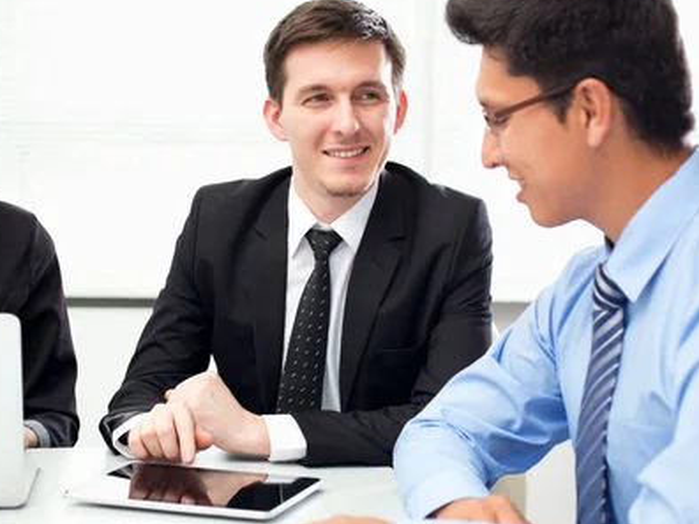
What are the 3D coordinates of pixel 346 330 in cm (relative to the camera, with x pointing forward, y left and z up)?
(241, 1, -14)

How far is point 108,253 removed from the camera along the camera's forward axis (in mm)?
3865

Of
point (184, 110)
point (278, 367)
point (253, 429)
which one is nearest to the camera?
point (253, 429)

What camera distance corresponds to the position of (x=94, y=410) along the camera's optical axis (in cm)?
393

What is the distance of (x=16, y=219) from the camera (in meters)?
2.71

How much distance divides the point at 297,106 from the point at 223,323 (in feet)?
1.62

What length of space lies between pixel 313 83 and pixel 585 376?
1.12 m

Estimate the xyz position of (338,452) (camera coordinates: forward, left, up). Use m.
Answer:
(1.96, 0.02, -0.32)

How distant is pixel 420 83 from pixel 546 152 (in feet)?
7.91

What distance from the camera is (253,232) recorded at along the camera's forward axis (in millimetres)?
2537

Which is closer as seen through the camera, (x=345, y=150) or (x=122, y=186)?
(x=345, y=150)

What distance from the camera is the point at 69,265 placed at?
12.6ft

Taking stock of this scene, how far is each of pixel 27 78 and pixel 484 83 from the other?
2574 mm

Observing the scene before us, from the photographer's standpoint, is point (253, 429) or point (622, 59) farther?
point (253, 429)

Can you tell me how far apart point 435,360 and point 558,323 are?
0.61 meters

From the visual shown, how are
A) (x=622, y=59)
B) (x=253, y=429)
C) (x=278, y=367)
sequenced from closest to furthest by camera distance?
(x=622, y=59) → (x=253, y=429) → (x=278, y=367)

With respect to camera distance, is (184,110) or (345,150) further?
(184,110)

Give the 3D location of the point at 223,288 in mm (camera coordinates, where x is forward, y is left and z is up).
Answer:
(2493, 270, -57)

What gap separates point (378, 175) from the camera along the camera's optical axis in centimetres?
258

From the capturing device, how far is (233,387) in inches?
99.4

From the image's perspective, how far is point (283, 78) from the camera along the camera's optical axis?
8.47 ft

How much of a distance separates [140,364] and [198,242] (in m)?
0.30

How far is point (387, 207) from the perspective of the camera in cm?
251
